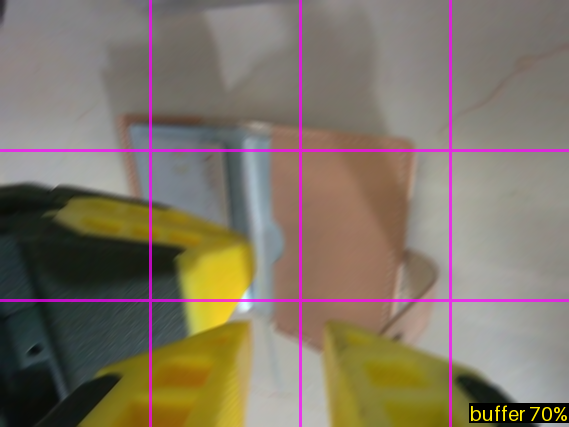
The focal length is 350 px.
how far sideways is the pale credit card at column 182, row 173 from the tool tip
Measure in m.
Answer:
Estimate: 0.050 m to the left.
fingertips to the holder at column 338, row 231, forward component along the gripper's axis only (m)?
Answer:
0.053 m.
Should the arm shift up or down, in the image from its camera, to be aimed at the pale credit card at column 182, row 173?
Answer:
Go up to aim at the pale credit card at column 182, row 173.
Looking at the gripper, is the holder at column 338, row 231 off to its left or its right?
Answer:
I'd say right.
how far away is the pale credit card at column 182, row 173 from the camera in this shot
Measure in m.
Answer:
Approximately 0.166 m.
